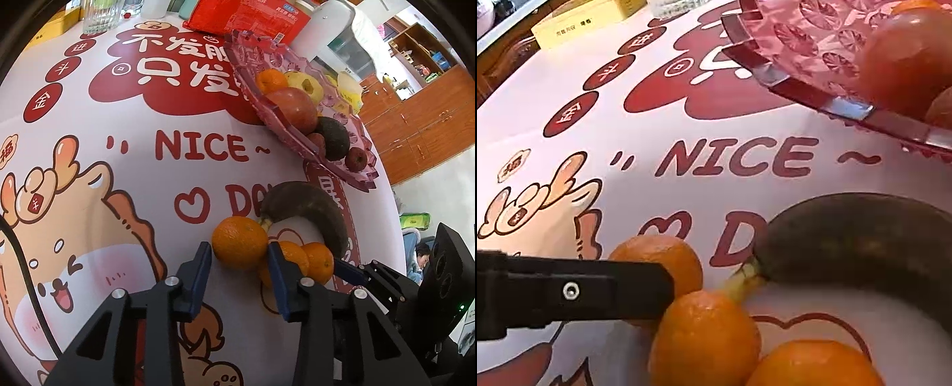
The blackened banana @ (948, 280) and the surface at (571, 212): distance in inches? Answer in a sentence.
That's roughly 8.4in.
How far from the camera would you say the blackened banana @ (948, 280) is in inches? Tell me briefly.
Depth: 4.4in.
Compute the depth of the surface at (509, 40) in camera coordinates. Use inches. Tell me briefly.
51.8in.
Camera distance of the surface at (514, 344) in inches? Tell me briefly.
7.7in, roughly.
